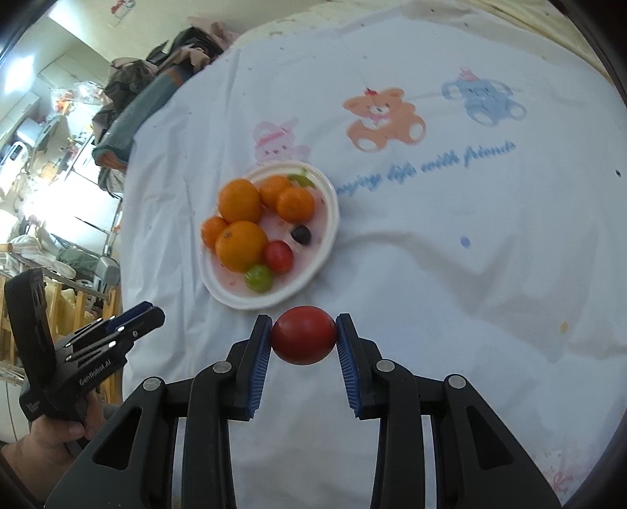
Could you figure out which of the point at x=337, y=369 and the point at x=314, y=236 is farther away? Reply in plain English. The point at x=314, y=236 is farther.
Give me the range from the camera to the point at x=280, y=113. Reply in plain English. Looks like 36.8 centimetres.
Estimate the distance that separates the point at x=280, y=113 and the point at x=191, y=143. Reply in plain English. That's roughly 22.6 centimetres.
